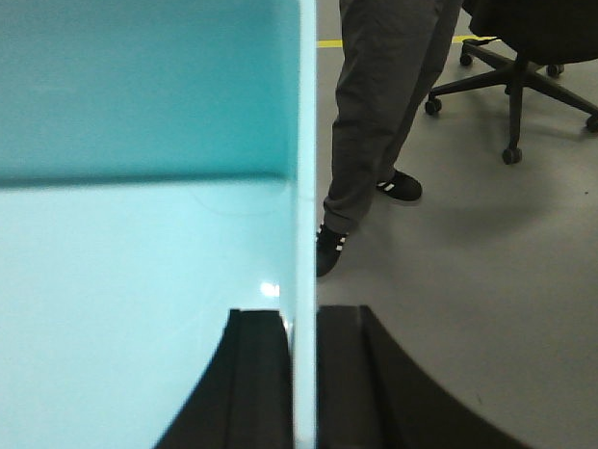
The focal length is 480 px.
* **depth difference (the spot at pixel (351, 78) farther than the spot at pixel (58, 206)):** 85 cm.
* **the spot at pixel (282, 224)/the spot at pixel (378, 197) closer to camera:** The spot at pixel (282, 224).
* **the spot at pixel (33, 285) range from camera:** 21 cm.
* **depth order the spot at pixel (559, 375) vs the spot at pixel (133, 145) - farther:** The spot at pixel (559, 375).
